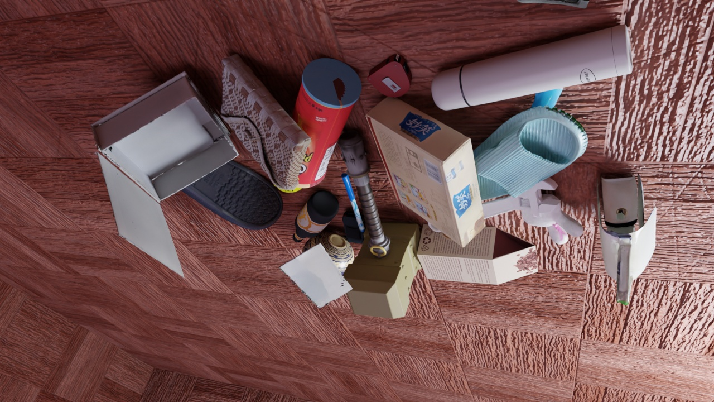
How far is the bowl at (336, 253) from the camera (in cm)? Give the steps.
Edges: (310, 237), (351, 263)
Physical size parallel to the image plane ≈ 10.2 cm
Size in the image = √((351 - 310)² + (263 - 237)²) = 49 px
Focal length ≈ 510 px
Distance from the camera = focal length × physical size / size in the image = 510 × 10.2 / 49 = 106.2 cm
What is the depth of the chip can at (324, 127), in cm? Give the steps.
Edges: (336, 59), (305, 188)
Physical size parallel to the image plane ≈ 19.8 cm
Size in the image = √((336 - 305)² + (188 - 59)²) = 133 px
Distance from the camera = focal length × physical size / size in the image = 510 × 19.8 / 133 = 75.9 cm
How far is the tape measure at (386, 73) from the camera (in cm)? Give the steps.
Edges: (370, 84), (406, 59)
Physical size parallel to the image plane ≈ 5.8 cm
Size in the image = √((406 - 370)² + (84 - 59)²) = 44 px
Distance from the camera = focal length × physical size / size in the image = 510 × 5.8 / 44 = 67.2 cm
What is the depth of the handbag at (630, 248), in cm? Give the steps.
Edges: (626, 177), (626, 305)
Physical size parallel to the image plane ≈ 18.4 cm
Size in the image = 305 - 177 = 128 px
Distance from the camera = focal length × physical size / size in the image = 510 × 18.4 / 128 = 73.3 cm
